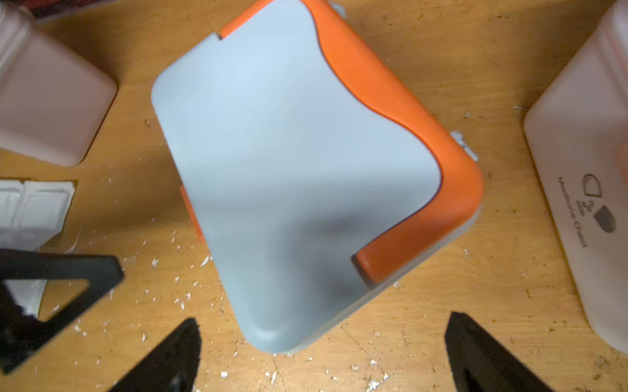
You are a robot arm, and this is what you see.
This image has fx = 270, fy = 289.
Depth to point (133, 246), please. Answer in mm. Number only.
Answer:
364
Tell me: point (91, 326) or point (491, 264), which is nearer the camera?
Answer:
point (491, 264)
If you measured from the camera, how much farther would point (454, 96) be than point (580, 84), in mm? Number only.
Answer:
109
Who's farther from the camera here, point (187, 130) or point (558, 160)?
Answer:
point (558, 160)
How far is it from point (91, 326) over to point (558, 160), in mm? Number only.
Answer:
537
